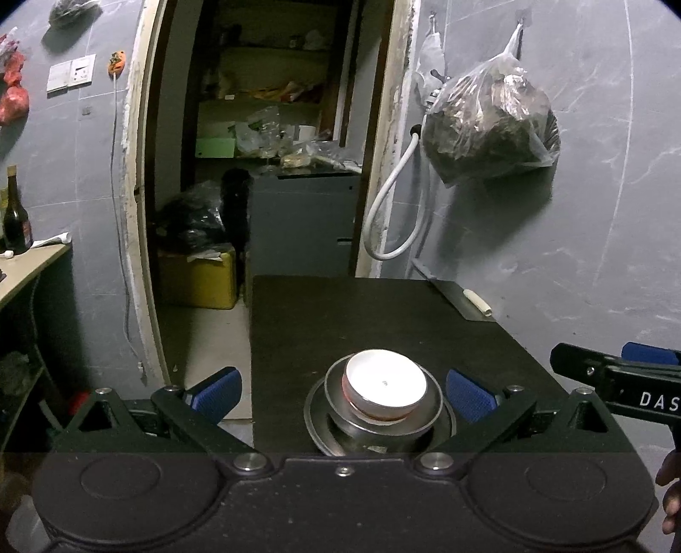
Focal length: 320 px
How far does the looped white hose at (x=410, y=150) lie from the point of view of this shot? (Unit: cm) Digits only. 77.3
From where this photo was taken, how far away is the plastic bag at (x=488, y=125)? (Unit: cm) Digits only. 43.4
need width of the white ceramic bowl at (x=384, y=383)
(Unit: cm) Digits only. 8.2
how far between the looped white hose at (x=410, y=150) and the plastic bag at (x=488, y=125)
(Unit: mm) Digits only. 359
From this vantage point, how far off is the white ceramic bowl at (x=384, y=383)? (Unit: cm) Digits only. 30.9
